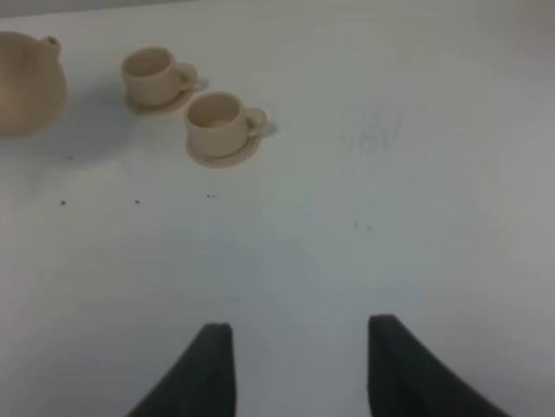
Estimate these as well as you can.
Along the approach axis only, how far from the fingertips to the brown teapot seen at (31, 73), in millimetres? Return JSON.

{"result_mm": 340}

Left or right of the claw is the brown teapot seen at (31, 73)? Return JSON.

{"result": "left"}

